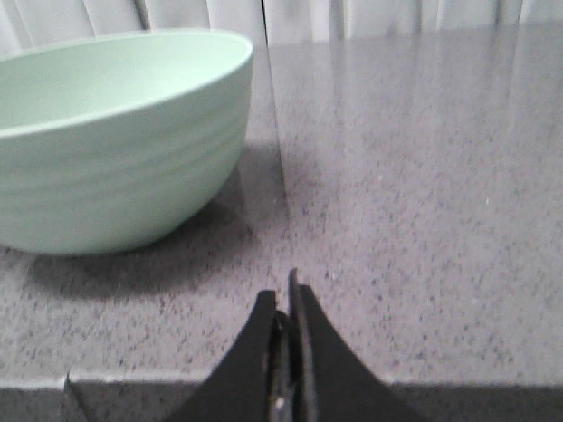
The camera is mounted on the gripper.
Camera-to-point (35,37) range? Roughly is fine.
751 mm

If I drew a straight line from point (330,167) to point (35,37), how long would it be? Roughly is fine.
667 mm

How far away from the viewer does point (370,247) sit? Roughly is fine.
248 mm

